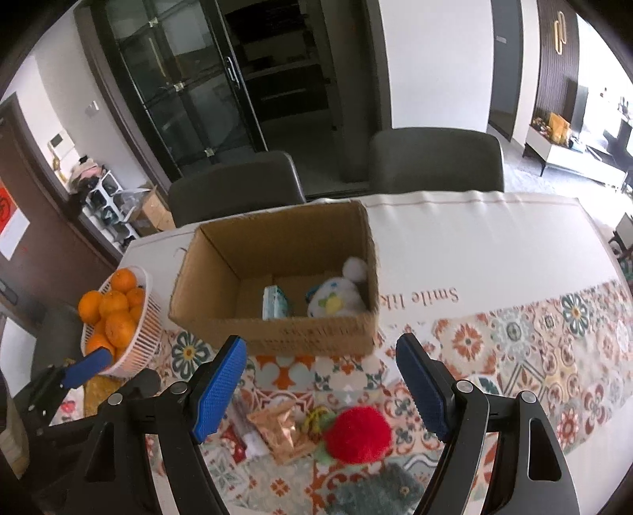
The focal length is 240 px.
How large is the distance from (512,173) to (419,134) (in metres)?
1.963

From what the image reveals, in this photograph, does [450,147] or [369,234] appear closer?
[369,234]

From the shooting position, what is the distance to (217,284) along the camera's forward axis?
0.356 meters

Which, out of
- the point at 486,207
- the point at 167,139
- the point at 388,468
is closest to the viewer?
the point at 388,468

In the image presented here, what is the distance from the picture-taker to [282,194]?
53.2 centimetres

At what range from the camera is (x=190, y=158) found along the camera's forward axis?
1337 mm

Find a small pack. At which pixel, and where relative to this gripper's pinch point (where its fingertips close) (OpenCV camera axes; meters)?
[275,303], offset (-0.063, 0.006, 0.202)

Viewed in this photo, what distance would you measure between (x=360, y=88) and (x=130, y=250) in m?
1.383

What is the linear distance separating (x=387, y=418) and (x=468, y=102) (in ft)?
4.732

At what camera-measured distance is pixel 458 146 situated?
46.3 cm

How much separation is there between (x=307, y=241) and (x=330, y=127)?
255.8 centimetres

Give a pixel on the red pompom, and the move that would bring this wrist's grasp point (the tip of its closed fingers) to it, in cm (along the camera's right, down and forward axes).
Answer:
(357, 434), offset (3.8, 13.1, 8.3)

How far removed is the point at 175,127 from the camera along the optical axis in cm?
112.9

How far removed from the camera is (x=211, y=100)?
40.19 inches

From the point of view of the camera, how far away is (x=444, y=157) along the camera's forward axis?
0.479 m

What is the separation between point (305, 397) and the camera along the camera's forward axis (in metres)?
0.308

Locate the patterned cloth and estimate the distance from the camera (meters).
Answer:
[514, 357], 0.268 meters

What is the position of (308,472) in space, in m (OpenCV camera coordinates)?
(-0.016, 0.265, 0.244)

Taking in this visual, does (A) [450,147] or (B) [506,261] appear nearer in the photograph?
(B) [506,261]

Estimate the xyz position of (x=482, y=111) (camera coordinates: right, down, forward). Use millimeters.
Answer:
(898, -894, 904)
